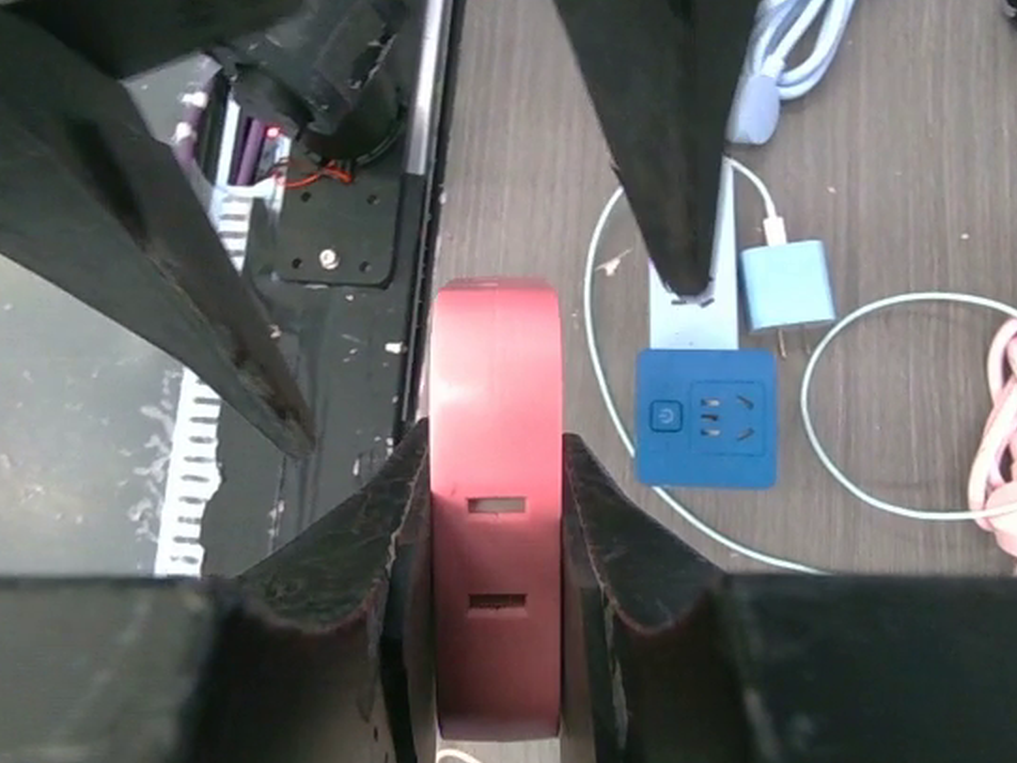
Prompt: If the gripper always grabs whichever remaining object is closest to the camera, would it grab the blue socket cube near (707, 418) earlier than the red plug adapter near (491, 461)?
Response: No

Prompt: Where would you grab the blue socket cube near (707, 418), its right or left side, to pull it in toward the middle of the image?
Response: Left

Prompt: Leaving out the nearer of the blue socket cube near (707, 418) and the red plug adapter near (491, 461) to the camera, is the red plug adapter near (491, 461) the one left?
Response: No

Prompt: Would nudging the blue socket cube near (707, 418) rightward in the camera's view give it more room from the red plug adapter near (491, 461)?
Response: Yes

